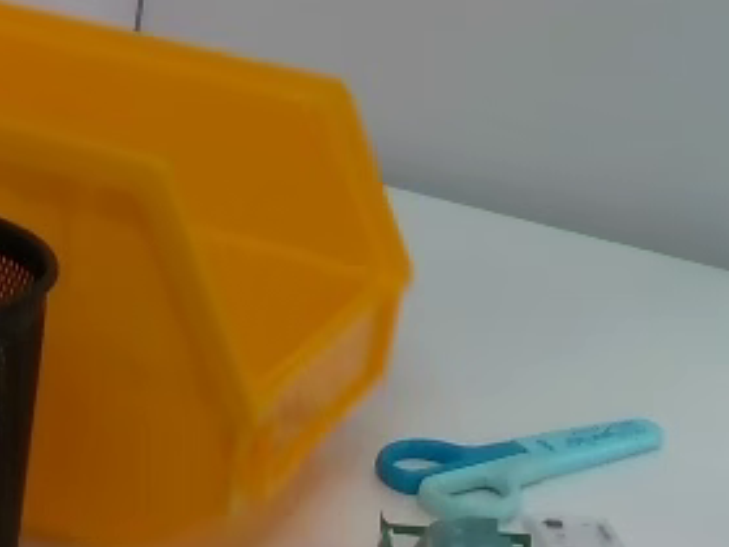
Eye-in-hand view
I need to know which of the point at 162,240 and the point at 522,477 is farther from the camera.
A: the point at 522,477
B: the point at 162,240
A
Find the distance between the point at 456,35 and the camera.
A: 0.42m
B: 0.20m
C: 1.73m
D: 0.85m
D
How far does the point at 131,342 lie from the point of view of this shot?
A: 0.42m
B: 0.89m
A
